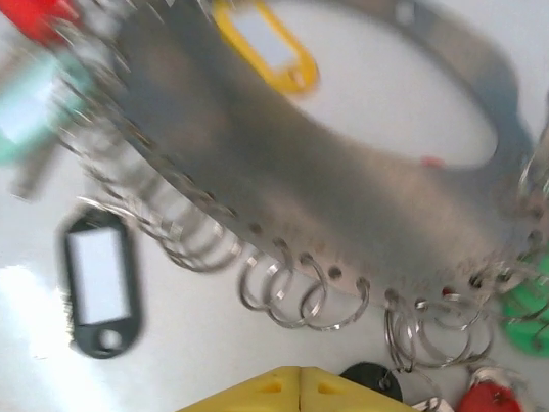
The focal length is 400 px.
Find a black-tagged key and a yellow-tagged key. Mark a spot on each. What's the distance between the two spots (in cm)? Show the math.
Black-tagged key: pixel (100, 268), depth ≈ 13.1 cm
Yellow-tagged key: pixel (250, 26), depth ≈ 15.3 cm
Offset in the image plane ≈ 10.2 cm
Depth offset = 15.3 - 13.1 = 2.2 cm
Total distance = √(offset in the image plane² + depth offset²) = √(10.2² + 2.2²) = 10.4 cm
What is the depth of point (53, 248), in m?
0.133
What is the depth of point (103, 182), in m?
0.138
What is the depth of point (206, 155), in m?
0.141
